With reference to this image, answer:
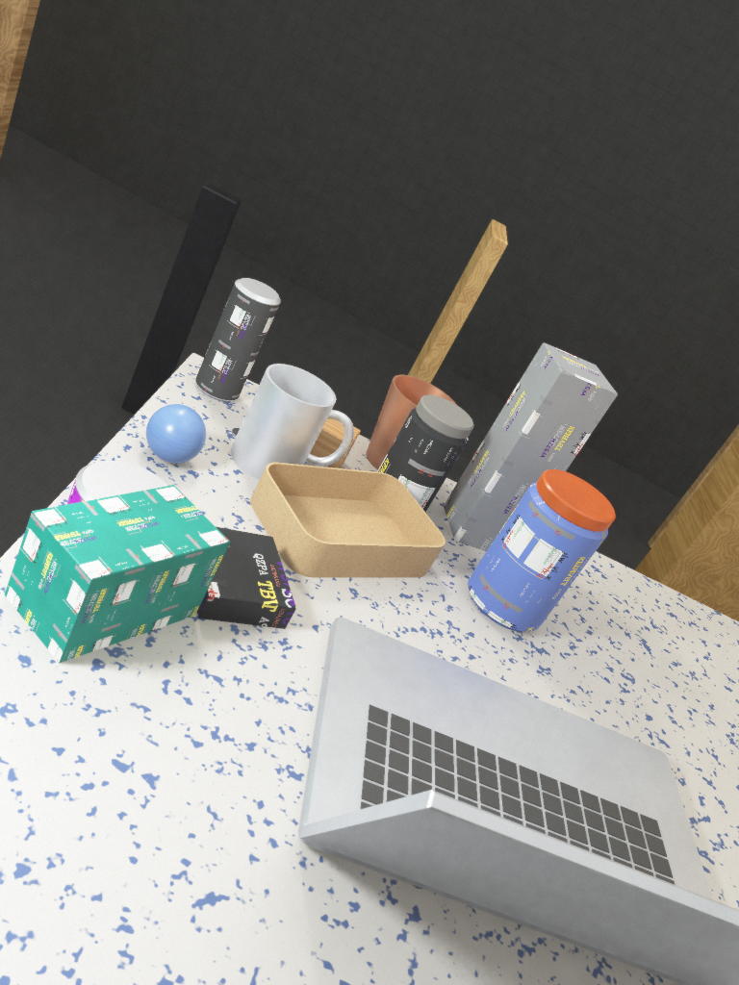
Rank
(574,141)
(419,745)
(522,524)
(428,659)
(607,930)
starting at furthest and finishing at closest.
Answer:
(574,141) → (522,524) → (428,659) → (419,745) → (607,930)

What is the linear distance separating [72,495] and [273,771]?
279mm

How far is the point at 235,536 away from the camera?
2.486ft

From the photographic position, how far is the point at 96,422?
2.444 meters

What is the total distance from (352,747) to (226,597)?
15.2 cm

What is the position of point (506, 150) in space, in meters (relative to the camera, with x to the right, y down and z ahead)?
(0.579, -1.446, 3.716)

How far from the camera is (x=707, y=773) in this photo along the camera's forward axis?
2.744 ft

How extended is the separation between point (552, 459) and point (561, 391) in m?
0.081

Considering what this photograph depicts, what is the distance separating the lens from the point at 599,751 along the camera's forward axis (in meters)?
0.767

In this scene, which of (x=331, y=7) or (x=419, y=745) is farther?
(x=331, y=7)

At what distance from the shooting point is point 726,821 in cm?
78.8

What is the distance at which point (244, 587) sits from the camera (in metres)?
0.707

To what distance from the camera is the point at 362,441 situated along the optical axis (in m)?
1.085

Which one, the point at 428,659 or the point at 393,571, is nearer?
the point at 428,659

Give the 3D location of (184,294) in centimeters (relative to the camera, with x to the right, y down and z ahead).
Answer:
(-50.1, -53.5, 238.0)

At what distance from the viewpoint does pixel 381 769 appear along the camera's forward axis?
63.1 cm

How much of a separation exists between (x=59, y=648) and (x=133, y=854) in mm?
152
